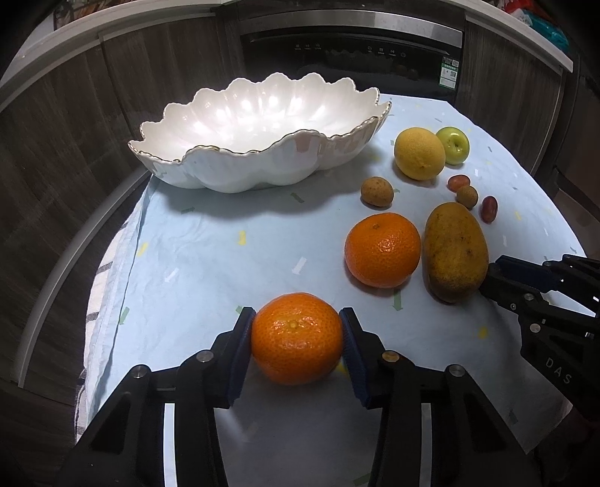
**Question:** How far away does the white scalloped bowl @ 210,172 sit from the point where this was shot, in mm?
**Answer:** 141

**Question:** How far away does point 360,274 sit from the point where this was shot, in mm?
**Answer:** 123

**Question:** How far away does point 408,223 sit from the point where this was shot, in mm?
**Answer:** 123

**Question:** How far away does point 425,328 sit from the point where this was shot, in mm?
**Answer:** 117

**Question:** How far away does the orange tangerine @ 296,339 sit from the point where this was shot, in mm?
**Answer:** 90

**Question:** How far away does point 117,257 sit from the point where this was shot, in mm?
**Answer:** 168

